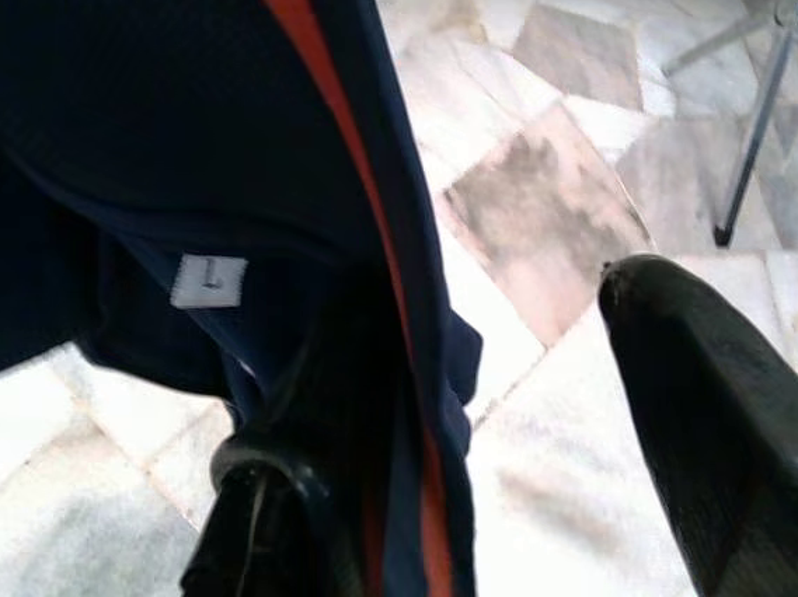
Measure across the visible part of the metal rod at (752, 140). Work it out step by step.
Real size ≈ 35.9 cm
Edge pixels: (719, 246), (788, 28)
Apparent size = √((788 − 719)² + (246 − 28)²) = 229 px
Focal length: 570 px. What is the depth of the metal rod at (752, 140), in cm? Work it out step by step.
Depth = focal length × real size / apparent size = 570 × 35.9 / 229 = 89.4 cm
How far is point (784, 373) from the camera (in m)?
0.063
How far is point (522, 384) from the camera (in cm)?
84.4
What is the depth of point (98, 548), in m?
0.698
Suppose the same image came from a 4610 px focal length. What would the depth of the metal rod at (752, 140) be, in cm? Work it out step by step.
Depth = focal length × real size / apparent size = 4610 × 35.9 / 229 = 722.7 cm
